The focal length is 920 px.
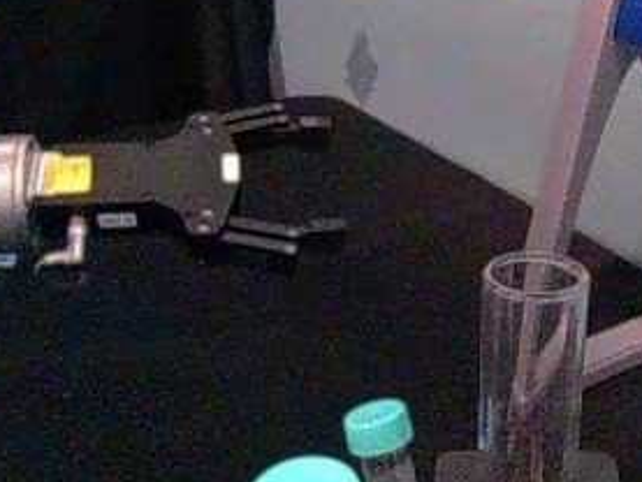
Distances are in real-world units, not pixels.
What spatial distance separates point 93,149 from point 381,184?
0.342 meters

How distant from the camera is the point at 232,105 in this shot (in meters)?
1.118

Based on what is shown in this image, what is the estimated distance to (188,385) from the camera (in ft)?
1.811

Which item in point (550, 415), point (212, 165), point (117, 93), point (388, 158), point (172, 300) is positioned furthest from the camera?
point (117, 93)

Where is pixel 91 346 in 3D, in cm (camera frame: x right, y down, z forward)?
(-13.8, 6.4, 59.8)

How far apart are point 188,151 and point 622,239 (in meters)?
0.327

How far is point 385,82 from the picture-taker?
2.967 ft

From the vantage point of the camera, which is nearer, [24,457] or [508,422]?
[508,422]

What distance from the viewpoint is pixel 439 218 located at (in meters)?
0.717

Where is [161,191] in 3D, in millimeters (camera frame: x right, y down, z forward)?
(-77, -25, 469)

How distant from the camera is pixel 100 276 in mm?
677

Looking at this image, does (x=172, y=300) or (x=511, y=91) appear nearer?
(x=172, y=300)

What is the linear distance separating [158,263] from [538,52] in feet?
1.053

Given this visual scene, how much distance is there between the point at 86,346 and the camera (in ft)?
1.963

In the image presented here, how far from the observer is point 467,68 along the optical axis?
2.521 ft

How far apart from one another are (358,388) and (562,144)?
0.187 m

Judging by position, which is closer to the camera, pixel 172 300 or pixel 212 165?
pixel 212 165

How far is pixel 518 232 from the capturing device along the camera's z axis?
685mm

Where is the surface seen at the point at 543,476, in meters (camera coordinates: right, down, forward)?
(0.034, 0.036, 0.140)

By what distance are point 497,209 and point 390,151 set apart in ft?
0.515

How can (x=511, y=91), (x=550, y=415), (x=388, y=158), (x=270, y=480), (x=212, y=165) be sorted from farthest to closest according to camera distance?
(x=388, y=158) > (x=511, y=91) > (x=212, y=165) > (x=270, y=480) > (x=550, y=415)

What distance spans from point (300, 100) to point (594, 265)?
477mm

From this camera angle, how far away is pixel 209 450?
49.7 centimetres
